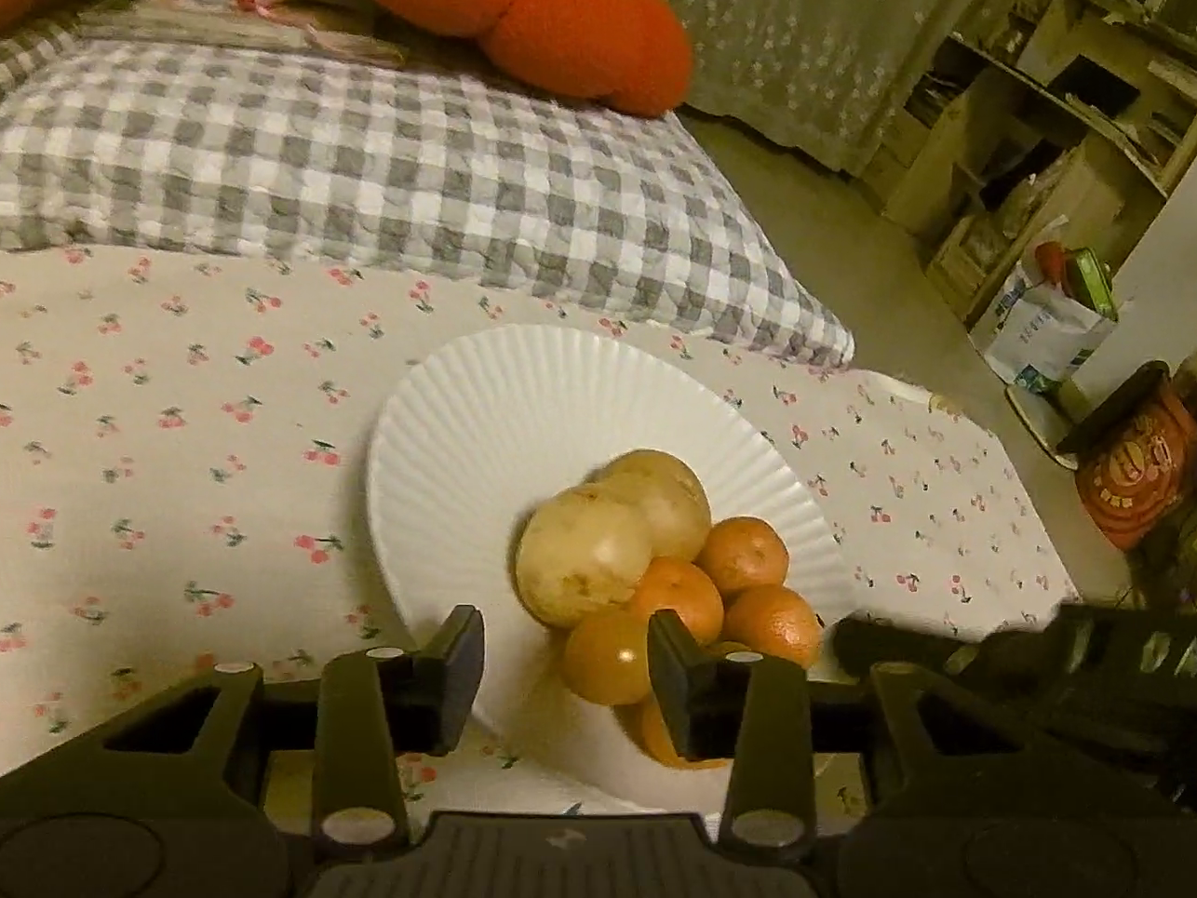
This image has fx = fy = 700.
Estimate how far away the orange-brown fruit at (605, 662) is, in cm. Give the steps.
Real size: about 3.0 cm
Opposite edges: (603, 610), (607, 706)
Size in the image = sqrt((607 - 603)^2 + (706 - 610)^2) = 96 px
Distance from the camera = focal length * real size / size in the image = 700 * 3.0 / 96 = 21.9 cm
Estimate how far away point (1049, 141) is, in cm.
130.8
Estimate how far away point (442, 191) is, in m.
0.343
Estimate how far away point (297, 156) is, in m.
0.314
